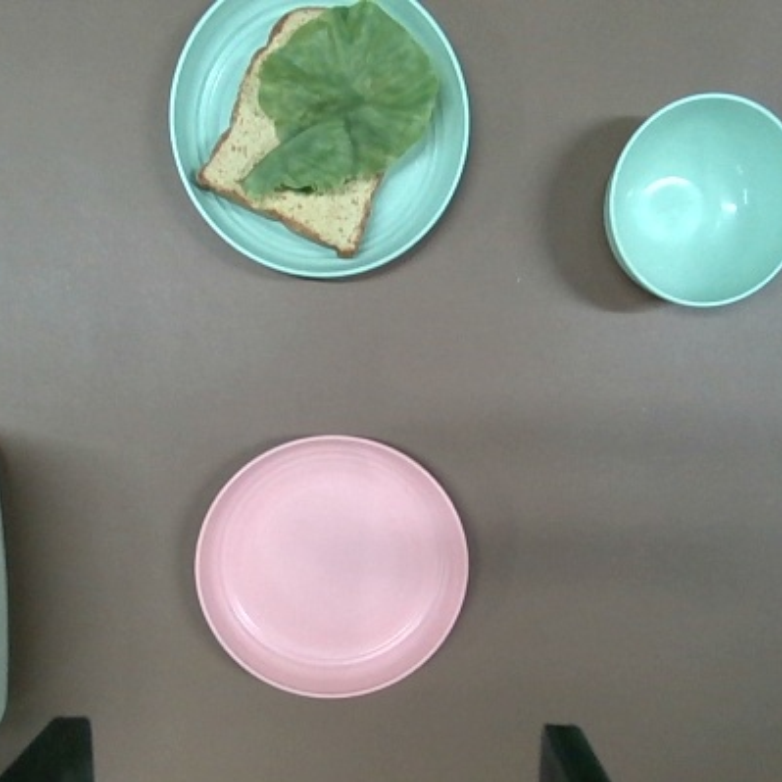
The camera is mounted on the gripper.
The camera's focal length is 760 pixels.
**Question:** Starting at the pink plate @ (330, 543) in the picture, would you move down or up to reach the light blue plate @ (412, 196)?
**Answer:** up

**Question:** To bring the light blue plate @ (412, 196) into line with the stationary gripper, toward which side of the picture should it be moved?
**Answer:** left

